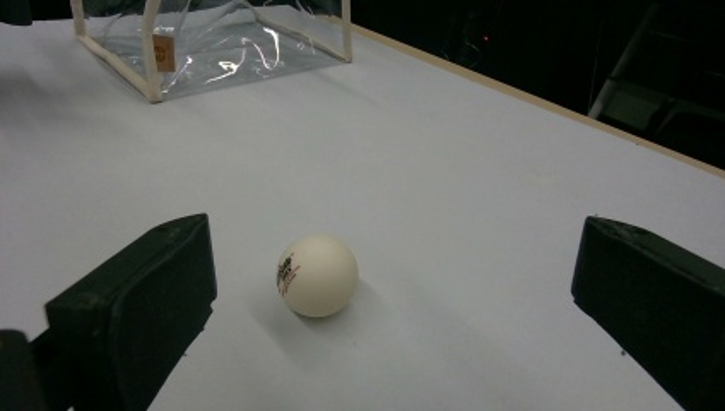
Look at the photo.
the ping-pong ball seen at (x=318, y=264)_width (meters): 0.037
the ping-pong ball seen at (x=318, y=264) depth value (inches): 6.6
